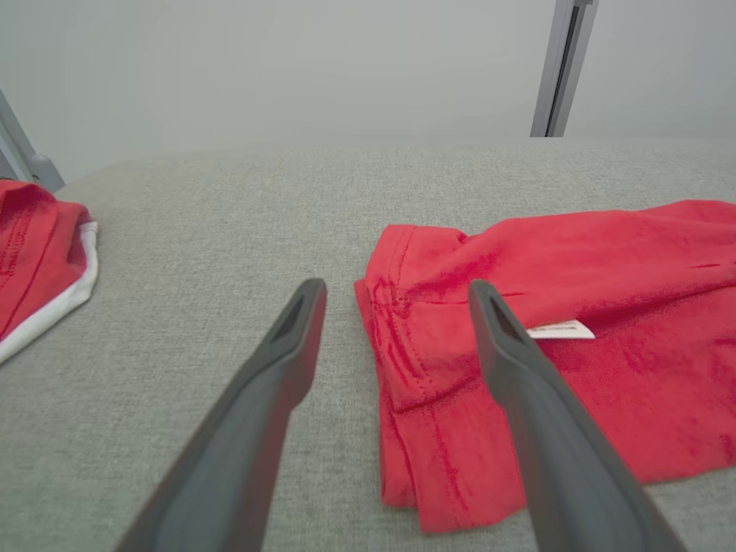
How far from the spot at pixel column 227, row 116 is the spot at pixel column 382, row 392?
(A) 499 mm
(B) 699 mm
B
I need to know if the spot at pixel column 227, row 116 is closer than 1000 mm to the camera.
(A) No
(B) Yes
B
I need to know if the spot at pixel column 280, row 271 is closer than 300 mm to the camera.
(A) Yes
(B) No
A
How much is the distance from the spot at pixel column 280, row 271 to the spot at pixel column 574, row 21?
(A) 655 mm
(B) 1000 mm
A
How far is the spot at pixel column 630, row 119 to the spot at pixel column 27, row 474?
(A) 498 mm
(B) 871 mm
B
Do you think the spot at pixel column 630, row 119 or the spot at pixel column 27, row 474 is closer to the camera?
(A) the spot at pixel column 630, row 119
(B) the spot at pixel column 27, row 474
B
